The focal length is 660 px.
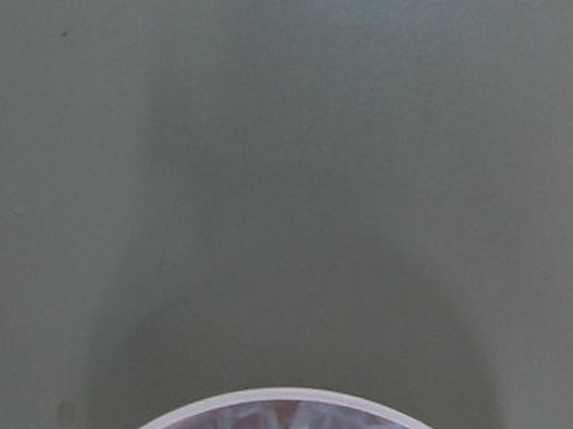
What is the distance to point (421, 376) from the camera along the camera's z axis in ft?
1.068

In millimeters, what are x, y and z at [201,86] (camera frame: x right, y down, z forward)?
(-44, -66, 339)

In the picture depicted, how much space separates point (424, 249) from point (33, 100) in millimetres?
214

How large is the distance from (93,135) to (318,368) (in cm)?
16.4

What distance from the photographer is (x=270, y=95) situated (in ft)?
1.104

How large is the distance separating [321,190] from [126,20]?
13.5 centimetres

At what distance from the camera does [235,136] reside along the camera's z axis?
336 mm

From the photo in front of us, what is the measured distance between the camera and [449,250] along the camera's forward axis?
1.076 ft

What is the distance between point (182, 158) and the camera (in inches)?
13.28

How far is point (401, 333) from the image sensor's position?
0.327m

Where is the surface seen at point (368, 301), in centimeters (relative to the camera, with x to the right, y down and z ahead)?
(4.1, 4.3, 32.9)

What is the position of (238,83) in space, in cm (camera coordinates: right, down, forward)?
(-2.5, -6.7, 33.8)

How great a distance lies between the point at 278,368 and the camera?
32.9cm

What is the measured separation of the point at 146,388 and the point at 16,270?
0.294ft

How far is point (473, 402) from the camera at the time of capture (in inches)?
12.74

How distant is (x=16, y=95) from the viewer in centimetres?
34.3

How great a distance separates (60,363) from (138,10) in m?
0.185

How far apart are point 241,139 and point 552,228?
0.526 feet
